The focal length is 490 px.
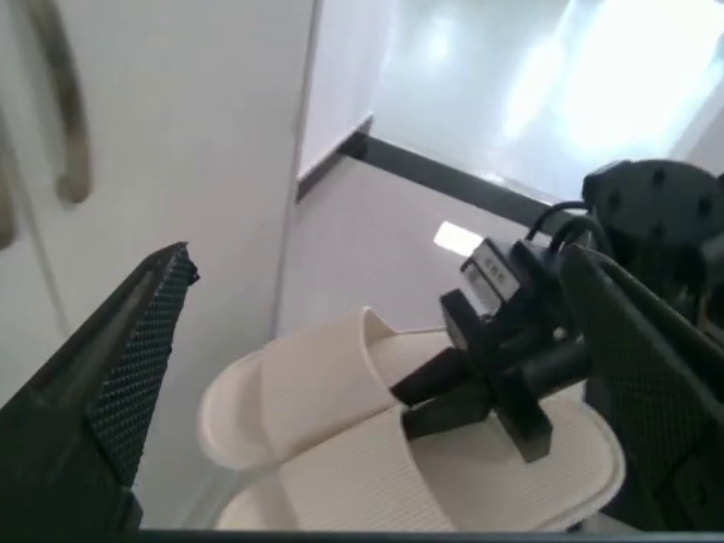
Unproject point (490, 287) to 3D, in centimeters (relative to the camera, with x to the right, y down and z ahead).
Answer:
(6.5, 0.8, 25.1)

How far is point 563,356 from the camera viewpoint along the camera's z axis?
26.7cm

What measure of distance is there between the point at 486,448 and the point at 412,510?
0.291 feet

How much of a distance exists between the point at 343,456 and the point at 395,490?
0.036 meters

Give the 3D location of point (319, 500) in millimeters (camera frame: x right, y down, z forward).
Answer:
(-23, 122, 260)

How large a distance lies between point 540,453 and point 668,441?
22.6 centimetres

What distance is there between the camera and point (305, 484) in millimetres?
269

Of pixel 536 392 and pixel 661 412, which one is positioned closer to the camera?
pixel 661 412

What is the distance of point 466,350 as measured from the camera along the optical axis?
30.7 centimetres

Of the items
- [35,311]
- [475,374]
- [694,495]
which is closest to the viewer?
[694,495]

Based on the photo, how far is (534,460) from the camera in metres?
0.302

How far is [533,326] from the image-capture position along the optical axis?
0.258 metres

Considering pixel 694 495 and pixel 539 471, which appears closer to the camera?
pixel 694 495

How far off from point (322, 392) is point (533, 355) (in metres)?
0.127

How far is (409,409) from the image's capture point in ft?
0.992

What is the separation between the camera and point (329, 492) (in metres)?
0.262

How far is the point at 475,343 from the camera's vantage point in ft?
0.997

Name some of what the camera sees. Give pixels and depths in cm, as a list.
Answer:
- white slippers (353, 417): 29.6 cm
